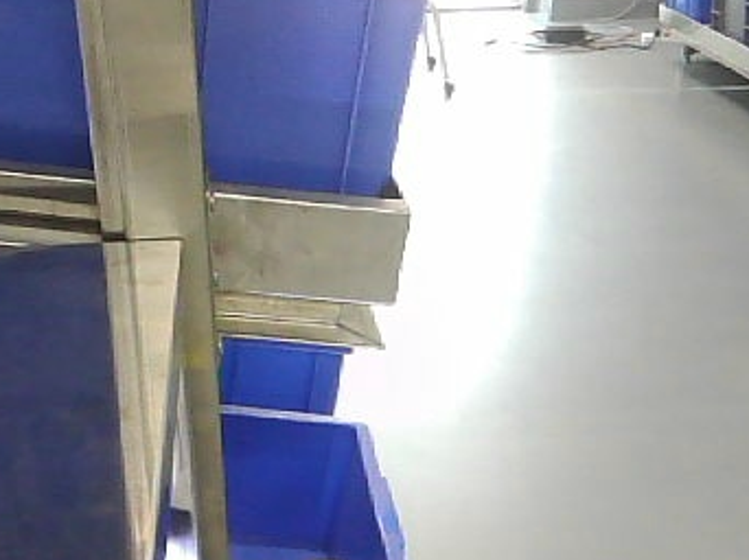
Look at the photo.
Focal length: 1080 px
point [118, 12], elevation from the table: 13 centimetres
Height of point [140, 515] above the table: 0 centimetres
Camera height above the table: 23 centimetres
